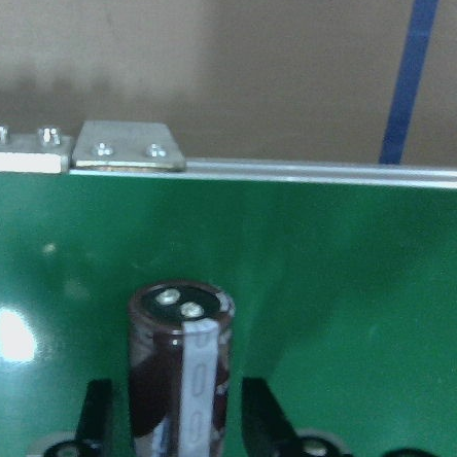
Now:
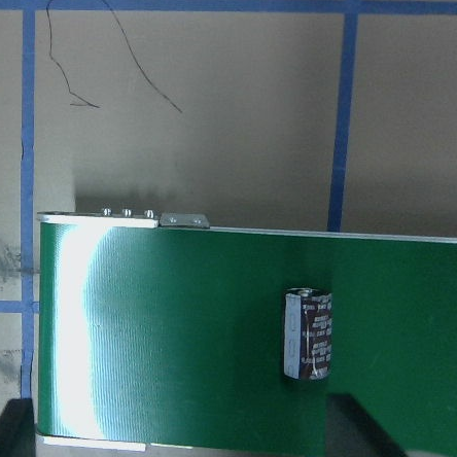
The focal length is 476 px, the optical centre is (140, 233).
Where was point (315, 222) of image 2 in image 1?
[362, 139]
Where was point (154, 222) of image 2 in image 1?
[60, 160]
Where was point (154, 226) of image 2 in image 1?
[60, 170]
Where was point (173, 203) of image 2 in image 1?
[104, 98]
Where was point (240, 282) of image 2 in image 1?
[243, 279]
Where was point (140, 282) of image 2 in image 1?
[36, 286]
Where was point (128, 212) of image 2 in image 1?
out of view
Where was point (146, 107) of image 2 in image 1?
out of view
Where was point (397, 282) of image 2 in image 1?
out of view
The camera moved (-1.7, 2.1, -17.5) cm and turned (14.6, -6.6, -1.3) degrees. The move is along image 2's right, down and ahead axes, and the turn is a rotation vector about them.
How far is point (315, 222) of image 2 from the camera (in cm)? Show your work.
Match in image 1: (362, 139)
Lens distortion: small
Corrected for the turn = (362, 139) rotated by (-14.6, 6.6, 1.3) degrees = (429, 266)
Shift in x = 429 - 315 = 114 px
Pixels from centre = 429 - 140 = 289 px
Depth = (focal length * move right - pixels from centre * move ahead) / shift = (476 * (-1.7) - 289 * (-17.5)) / 114 = (-809.2 - (-5057.5)) / 114 = 4248.3 / 114 = 37.3 cm
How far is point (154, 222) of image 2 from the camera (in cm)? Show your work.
Match in image 1: (60, 160)
Lens distortion: small
Corrected for the turn = (60, 160) rotated by (-14.6, 6.6, 1.3) degrees = (116, 281)
Shift in y = 281 - 222 = 59 px
Pixels from centre = 281 - 233 = 48 px
Depth = (focal length * move down - pixels from centre * move ahead) / shift = (476 * 2.1 - 48 * (-17.5)) / 59 = (999.6 - (-840)) / 59 = 1839.6 / 59 = 31.2 cm
